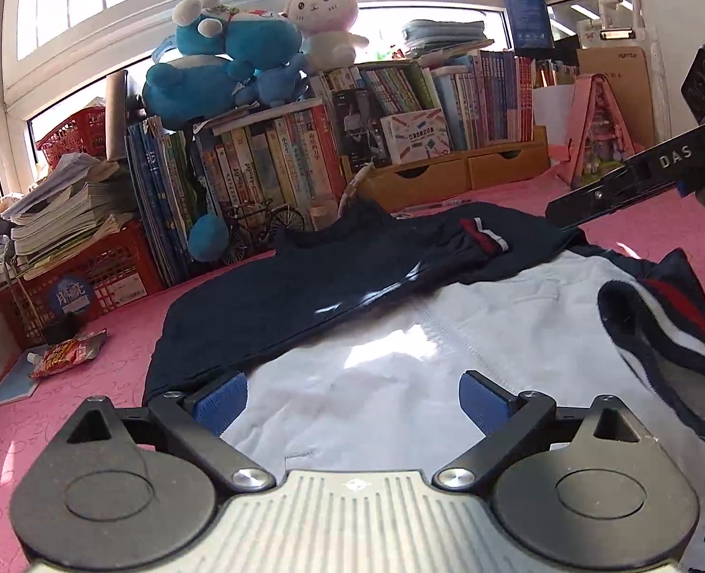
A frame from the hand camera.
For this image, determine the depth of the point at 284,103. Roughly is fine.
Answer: roughly 56 centimeters
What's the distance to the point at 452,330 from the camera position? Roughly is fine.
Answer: roughly 27 centimeters
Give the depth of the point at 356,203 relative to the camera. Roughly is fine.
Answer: roughly 56 centimeters
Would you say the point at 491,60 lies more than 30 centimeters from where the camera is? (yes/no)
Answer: yes
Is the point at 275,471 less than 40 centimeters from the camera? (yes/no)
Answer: yes
